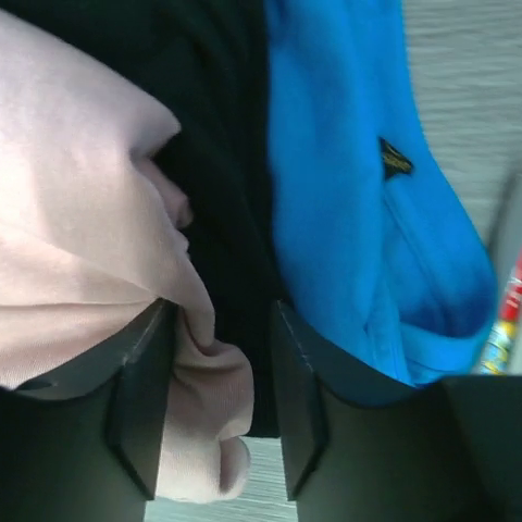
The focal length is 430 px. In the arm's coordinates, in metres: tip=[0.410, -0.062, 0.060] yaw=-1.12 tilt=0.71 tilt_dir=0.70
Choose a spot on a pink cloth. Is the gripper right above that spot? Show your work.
Pink cloth: pixel (30, 218)
Going straight down, the gripper lands at: (222, 311)
Error right in the image ~ -0.047 m
Error up in the image ~ 0.035 m
Image right, in the arm's axes = (cos(yaw), sin(yaw)) = (cos(-1.12), sin(-1.12)) = (0.436, -0.900)
Image up, in the arm's axes = (-sin(yaw), cos(yaw)) = (0.900, 0.436)
Move = error right * image right + error up * image up = -0.047 * (0.436, -0.900) + 0.035 * (0.900, 0.436) = (0.011, 0.058) m
Goal = tip + move = (0.410, -0.062) + (0.011, 0.058) = (0.421, -0.004) m
Distance to move = sqrt(0.011**2 + 0.058**2) = 0.059 m
Lined up (within 0.02 m)? 0.059 >= 0.02, so no
